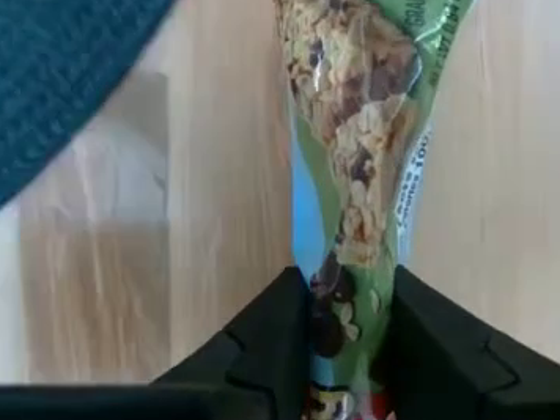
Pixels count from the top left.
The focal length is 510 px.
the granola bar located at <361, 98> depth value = 80 mm
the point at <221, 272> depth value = 126 mm
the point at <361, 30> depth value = 80 mm
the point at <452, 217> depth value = 128 mm
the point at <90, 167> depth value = 123 mm
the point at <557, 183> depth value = 129 mm
